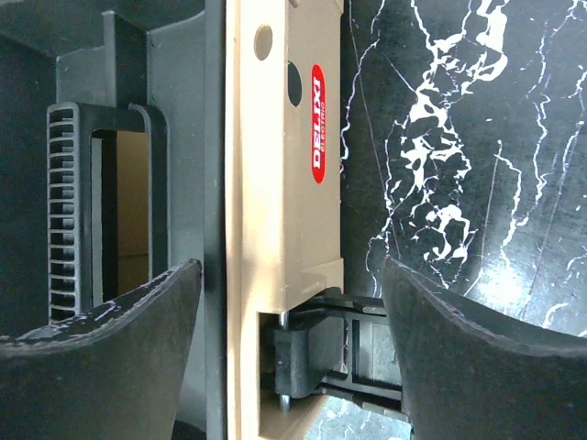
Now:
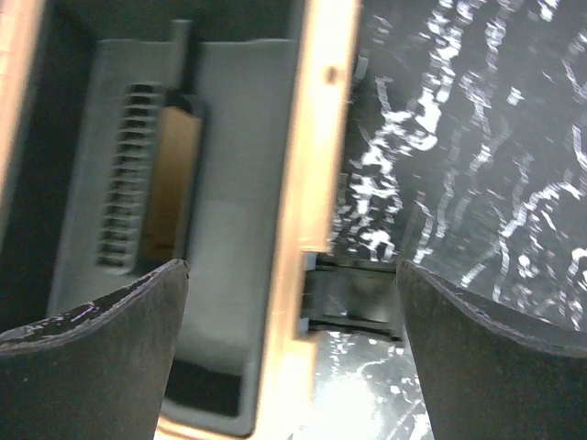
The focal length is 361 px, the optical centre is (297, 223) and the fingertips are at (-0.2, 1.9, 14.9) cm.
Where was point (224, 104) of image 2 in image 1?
[178, 103]
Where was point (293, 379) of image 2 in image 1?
out of view
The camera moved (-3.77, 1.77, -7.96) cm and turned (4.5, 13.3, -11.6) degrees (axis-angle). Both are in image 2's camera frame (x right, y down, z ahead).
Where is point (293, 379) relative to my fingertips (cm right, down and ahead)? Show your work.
In image 1: out of view, so can't triangulate
Depth by eye ≈ 19.2 cm
Right of the camera = (x − centre x) × depth ÷ focal length = (293 − 297) × 19.2 ÷ 361 = -0.2 cm
Down from the camera = (y − centre y) × depth ÷ focal length = (379 − 223) × 19.2 ÷ 361 = 8.3 cm
From the fingertips = (right, down, depth) − fingertips = (-0.2, 8.3, 19.2) − (-0.2, 1.9, 14.9) = (0.0, 6.4, 4.3) cm
Is that point where the fingertips would close? no
